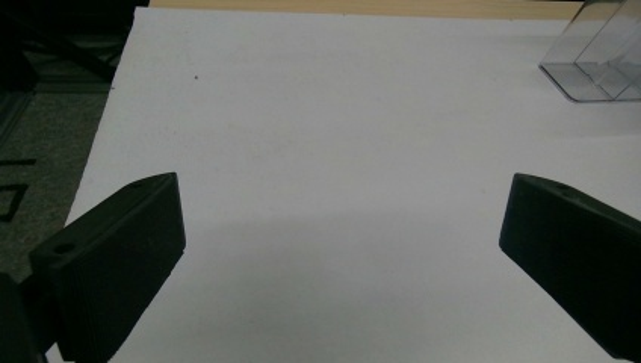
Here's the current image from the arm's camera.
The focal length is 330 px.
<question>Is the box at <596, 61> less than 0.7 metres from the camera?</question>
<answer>yep</answer>
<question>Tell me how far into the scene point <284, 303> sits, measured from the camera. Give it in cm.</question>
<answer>Estimated at 16.5 centimetres.</answer>
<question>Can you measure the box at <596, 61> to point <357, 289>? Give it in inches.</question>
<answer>approx 13.0 inches</answer>
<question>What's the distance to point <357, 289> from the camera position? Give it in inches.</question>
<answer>6.8 inches or so.</answer>
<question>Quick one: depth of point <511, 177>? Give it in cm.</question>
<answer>It's about 23.3 centimetres away.</answer>
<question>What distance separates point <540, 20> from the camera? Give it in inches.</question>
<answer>Its depth is about 15.6 inches.</answer>
